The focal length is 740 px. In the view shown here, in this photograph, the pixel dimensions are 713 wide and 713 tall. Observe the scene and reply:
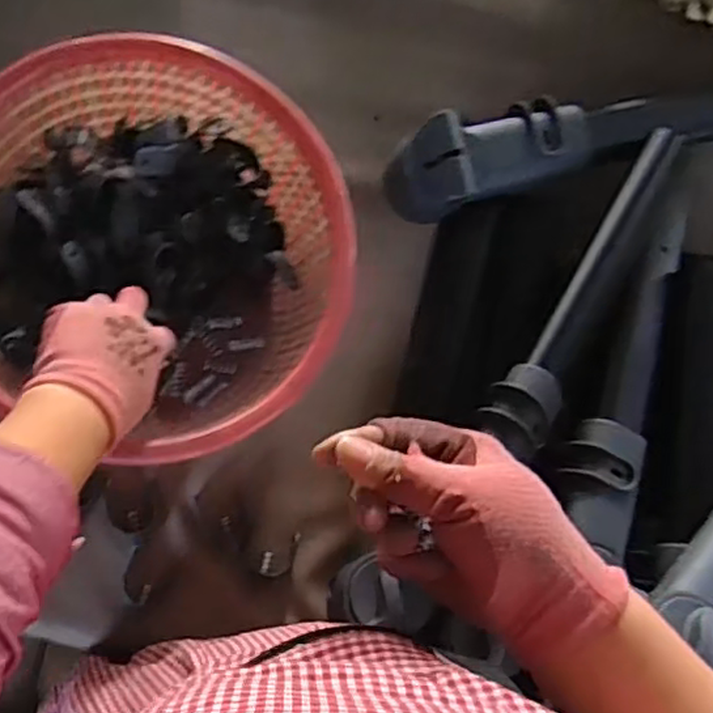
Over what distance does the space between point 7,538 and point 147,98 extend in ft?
1.283

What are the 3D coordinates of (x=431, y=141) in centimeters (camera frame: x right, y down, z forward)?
(4.8, -15.5, 61.3)

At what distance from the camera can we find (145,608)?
0.552 meters

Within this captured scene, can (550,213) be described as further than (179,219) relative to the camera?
Yes

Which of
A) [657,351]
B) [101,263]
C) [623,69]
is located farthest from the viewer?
[623,69]

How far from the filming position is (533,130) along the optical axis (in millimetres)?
656

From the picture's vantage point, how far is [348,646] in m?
0.341

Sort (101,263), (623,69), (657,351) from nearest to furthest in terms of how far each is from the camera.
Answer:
(101,263) → (657,351) → (623,69)

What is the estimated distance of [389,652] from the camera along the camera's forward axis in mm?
337

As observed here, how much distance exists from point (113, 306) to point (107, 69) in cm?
18.6

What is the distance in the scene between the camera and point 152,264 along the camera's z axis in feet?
1.873

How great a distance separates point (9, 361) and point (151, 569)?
192mm

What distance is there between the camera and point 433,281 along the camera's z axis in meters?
0.659

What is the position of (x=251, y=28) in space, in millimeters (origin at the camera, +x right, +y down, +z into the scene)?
(-95, -269, 672)

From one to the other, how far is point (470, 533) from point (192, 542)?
298 millimetres

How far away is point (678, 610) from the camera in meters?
0.481

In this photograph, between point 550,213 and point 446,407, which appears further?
point 550,213

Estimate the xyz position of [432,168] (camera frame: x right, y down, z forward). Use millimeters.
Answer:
(50, -135, 608)

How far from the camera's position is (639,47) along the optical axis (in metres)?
0.777

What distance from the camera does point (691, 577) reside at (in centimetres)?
50.9

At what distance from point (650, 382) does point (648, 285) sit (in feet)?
0.271

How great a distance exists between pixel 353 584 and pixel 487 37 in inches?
19.70

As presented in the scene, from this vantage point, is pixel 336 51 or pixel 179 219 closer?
pixel 179 219
